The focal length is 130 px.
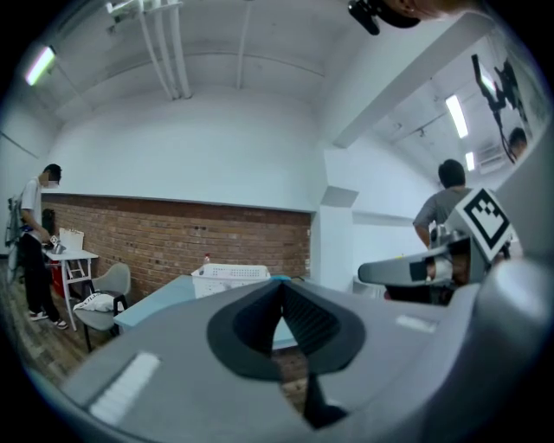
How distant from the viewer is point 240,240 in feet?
3.874

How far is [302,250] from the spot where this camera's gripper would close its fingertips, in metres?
1.272

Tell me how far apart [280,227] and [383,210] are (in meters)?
1.485

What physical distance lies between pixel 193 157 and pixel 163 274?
114.8 centimetres

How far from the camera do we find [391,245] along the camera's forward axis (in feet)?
5.711

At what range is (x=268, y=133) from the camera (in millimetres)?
1306

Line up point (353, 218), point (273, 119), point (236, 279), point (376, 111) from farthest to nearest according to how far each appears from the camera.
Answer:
point (353, 218) → point (273, 119) → point (376, 111) → point (236, 279)

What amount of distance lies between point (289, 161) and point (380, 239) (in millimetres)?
1748

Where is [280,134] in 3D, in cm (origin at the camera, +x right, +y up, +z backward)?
(2.9, 94.4, -134.9)

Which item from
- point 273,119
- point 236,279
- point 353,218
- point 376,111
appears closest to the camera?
point 236,279

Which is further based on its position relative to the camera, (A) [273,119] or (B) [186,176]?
(A) [273,119]

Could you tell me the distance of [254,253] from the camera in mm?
1194

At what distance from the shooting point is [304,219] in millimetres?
1388

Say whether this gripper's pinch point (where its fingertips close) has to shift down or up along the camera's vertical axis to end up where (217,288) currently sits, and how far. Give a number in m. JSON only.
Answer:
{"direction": "down", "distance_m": 0.257}

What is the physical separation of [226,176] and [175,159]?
1.823ft

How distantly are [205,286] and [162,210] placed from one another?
1.031 m

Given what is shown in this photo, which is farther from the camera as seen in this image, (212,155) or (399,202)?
(399,202)

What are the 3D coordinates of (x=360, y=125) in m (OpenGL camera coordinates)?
(0.807, 0.897, -1.004)

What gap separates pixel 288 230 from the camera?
1320 mm

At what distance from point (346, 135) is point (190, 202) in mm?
1707

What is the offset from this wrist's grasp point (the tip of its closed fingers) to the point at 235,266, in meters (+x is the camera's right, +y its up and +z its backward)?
(-0.270, -0.244, -0.631)

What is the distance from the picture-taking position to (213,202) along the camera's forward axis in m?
1.049

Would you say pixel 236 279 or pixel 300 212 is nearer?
pixel 236 279

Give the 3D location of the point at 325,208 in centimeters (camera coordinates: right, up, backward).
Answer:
(47.4, 9.0, -125.6)

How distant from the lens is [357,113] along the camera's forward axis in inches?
35.94

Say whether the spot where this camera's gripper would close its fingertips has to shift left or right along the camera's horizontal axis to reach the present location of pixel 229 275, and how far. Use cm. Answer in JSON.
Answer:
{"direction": "left", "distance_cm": 29.6}

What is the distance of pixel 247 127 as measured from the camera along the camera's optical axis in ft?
4.108
